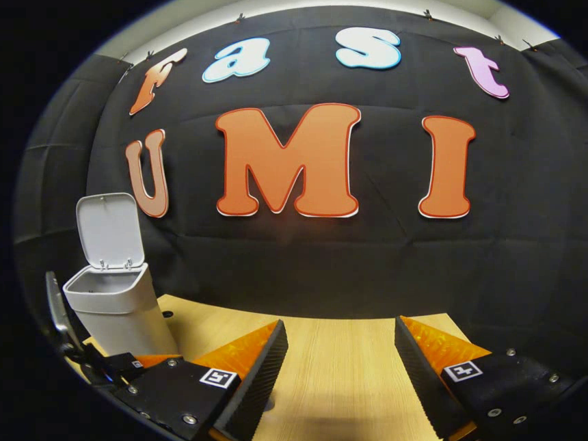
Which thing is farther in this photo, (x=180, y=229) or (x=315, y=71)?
(x=180, y=229)

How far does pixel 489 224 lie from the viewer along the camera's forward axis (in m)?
0.409

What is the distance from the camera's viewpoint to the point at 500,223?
39.8 cm

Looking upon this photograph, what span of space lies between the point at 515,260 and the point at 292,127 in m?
0.783

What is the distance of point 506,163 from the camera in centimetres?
35.9

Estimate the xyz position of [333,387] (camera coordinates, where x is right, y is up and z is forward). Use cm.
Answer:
(6.2, -39.6, 32.6)

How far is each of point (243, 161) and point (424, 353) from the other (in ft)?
1.697

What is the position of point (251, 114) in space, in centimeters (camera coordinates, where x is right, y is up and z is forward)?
(-11.2, 29.0, 47.0)

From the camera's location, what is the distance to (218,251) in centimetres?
59.5

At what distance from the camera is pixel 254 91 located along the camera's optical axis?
474mm

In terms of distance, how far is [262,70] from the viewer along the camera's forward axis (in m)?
0.466

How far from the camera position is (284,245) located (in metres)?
0.541

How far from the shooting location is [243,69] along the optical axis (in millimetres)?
480

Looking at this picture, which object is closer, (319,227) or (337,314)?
(319,227)

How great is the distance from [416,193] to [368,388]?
51.0 cm

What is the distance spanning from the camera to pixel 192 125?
524 millimetres

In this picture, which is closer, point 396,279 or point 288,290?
point 396,279

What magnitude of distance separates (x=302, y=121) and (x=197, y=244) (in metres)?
0.473

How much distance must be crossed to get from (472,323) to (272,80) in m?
1.068

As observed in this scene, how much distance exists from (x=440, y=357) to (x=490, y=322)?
80.2 cm

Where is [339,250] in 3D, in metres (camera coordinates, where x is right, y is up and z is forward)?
(0.109, -0.083, 0.516)
